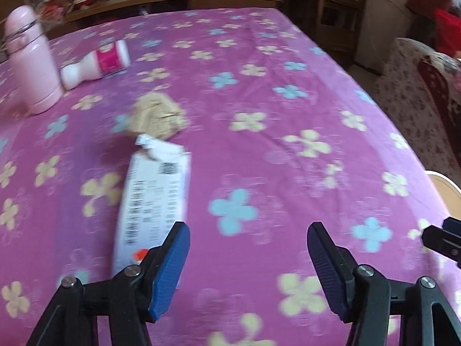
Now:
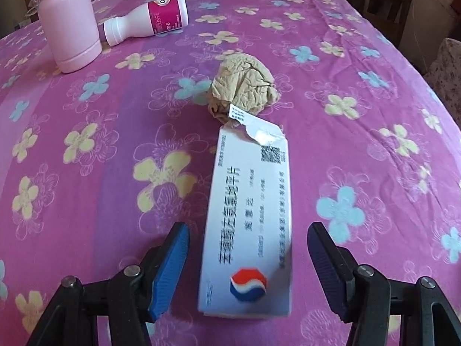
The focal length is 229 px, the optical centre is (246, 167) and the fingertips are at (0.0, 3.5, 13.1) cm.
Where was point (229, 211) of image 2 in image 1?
[133, 210]
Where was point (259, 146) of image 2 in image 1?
[159, 163]
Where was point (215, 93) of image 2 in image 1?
[129, 128]
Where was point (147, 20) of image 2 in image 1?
[95, 66]
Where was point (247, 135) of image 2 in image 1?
[150, 156]
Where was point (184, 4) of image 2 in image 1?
[125, 48]
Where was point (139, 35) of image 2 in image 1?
[91, 78]
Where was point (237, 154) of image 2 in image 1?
[143, 171]
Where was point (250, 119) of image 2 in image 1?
[156, 144]
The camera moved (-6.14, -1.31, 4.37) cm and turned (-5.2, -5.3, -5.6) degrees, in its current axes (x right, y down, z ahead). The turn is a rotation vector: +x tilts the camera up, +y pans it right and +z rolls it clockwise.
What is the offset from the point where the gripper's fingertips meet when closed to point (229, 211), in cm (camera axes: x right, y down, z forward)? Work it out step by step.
Match in image 1: (133, 210)
Lens distortion: too large to triangulate
Estimated depth: about 11.8 cm
Right of the camera = (x - centre x) * depth / focal length = (229 - 246) * 11.8 / 229 = -0.9 cm
Down from the camera = (y - centre y) * depth / focal length = (211 - 167) * 11.8 / 229 = 2.3 cm
From the fingertips = (right, down, depth) - fingertips = (-0.9, 2.3, 11.8) - (0.0, 3.5, 13.1) = (-0.9, -1.2, -1.3) cm
Would closing now pinch that exact spot? maybe
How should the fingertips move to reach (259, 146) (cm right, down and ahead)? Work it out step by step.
Match in image 1: (159, 163)
Lens distortion: too large to triangulate
Estimated depth: about 14.2 cm
Right of the camera = (x - centre x) * depth / focal length = (259 - 246) * 14.2 / 229 = 0.8 cm
Down from the camera = (y - centre y) * depth / focal length = (146 - 167) * 14.2 / 229 = -1.3 cm
From the fingertips = (right, down, depth) - fingertips = (0.8, -1.3, 14.2) - (0.0, 3.5, 13.1) = (0.8, -4.8, 1.1) cm
Would closing now pinch that exact spot? no
